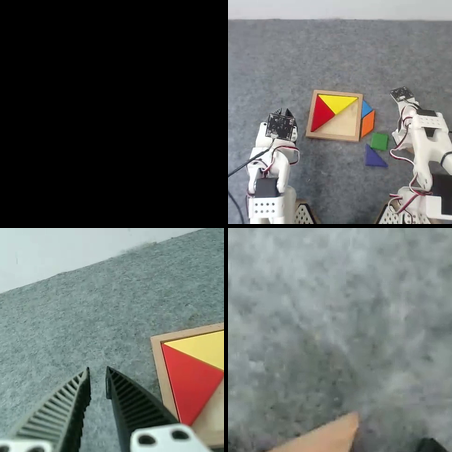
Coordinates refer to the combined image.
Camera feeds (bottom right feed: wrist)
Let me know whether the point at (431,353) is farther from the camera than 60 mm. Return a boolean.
true

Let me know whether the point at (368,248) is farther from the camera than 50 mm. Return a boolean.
true

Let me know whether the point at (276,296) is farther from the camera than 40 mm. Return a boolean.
true

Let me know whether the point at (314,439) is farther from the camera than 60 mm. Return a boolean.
true

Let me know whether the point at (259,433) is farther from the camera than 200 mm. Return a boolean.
false

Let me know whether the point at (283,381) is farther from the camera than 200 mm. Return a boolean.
false

